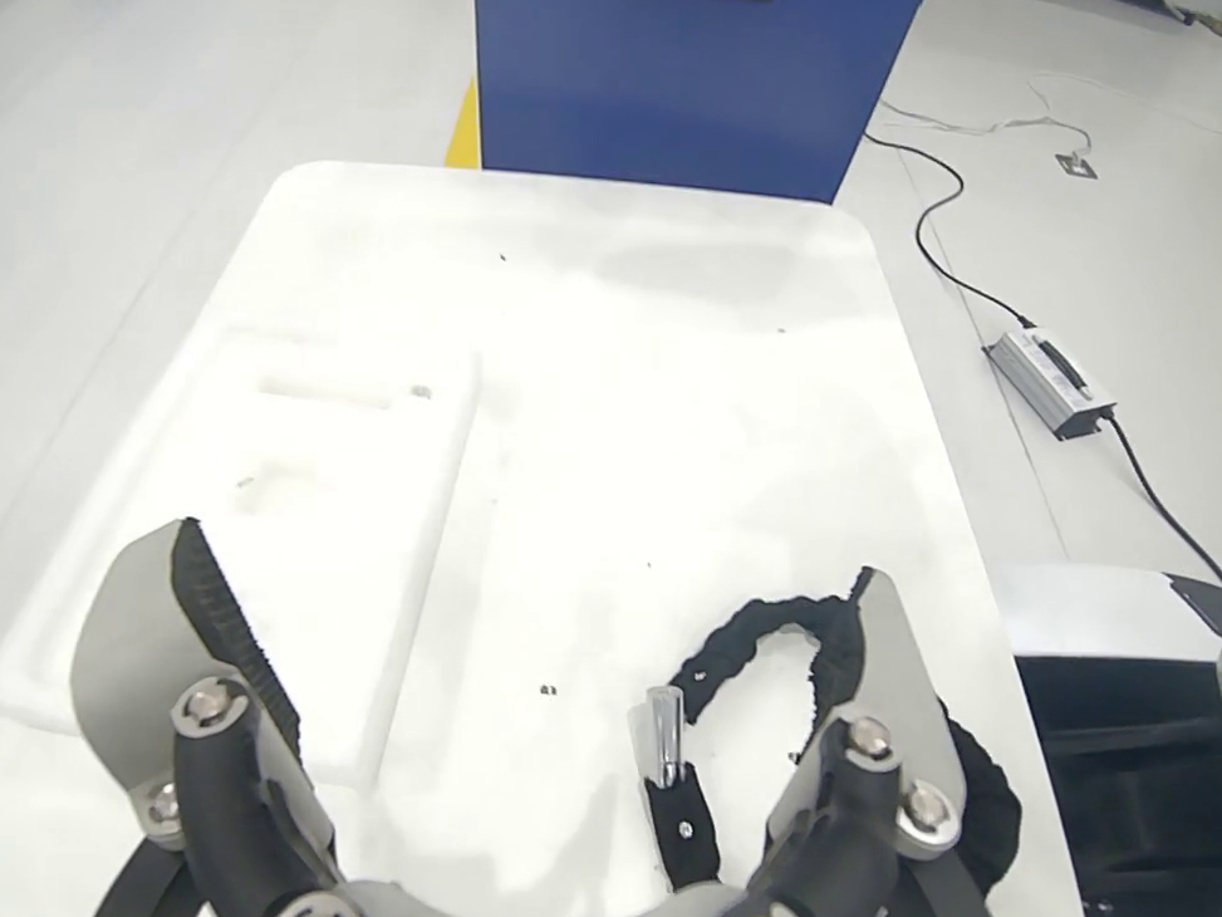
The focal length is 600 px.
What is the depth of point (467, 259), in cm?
53.7
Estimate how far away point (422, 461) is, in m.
0.380
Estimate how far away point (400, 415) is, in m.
0.402
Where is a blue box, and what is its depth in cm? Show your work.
Pixel: (682, 27)
Endpoints: (477, 35), (904, 35)
Span in pixels = 904 − 477 = 427 px
Physical span ≈ 40.0 cm
Depth = focal length × physical span ÷ span in pixels = 600 × 40.0 ÷ 427 = 56.2 cm
